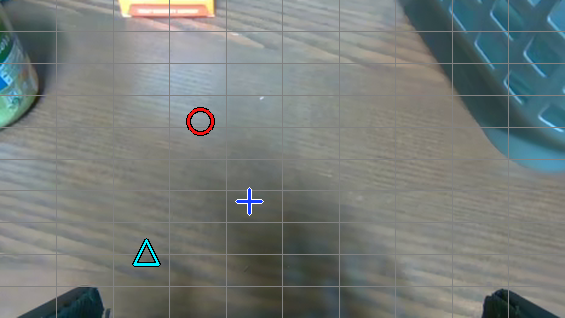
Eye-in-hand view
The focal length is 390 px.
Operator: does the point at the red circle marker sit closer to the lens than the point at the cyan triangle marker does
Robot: Nope
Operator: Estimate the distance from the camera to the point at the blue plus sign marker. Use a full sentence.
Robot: The range from the camera to the point at the blue plus sign marker is 220 mm.
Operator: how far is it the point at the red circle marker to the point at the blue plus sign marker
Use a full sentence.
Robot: Taking depth into account, the point at the red circle marker and the point at the blue plus sign marker are 64 mm apart.
